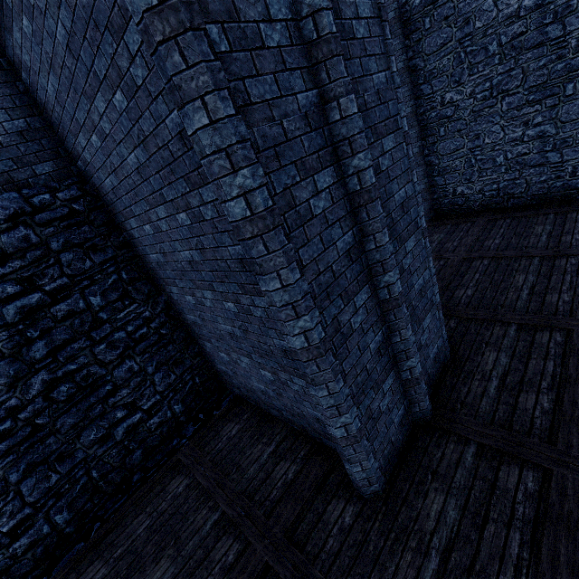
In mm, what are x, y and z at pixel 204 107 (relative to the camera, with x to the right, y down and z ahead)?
(-648, -1382, 2195)

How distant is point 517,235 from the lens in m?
9.04

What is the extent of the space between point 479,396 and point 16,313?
8.15m

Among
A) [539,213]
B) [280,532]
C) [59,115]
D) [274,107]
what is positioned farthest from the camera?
[539,213]

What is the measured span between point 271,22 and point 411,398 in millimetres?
5102

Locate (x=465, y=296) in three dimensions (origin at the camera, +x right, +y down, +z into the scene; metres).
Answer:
(4.52, 0.17, 7.44)

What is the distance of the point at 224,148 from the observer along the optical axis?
2.32m

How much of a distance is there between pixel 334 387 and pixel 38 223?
5.91m

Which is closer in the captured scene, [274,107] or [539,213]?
[274,107]

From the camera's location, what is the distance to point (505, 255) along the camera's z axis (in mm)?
8289

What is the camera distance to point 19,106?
525 centimetres

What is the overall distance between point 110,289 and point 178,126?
14.2 ft

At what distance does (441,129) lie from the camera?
1109cm

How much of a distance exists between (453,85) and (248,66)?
36.9 ft

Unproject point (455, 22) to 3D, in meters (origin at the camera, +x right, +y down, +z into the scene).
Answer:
(5.33, -8.58, 9.29)

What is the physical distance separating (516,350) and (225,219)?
5.85m

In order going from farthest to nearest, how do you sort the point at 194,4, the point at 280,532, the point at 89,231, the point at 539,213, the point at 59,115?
the point at 539,213
the point at 89,231
the point at 59,115
the point at 280,532
the point at 194,4

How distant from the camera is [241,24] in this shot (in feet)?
7.54

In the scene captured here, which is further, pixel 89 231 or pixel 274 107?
pixel 89 231

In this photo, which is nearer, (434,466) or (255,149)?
(255,149)

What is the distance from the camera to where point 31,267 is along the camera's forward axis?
521 cm

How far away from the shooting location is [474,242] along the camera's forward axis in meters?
9.67

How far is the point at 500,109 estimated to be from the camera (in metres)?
9.72
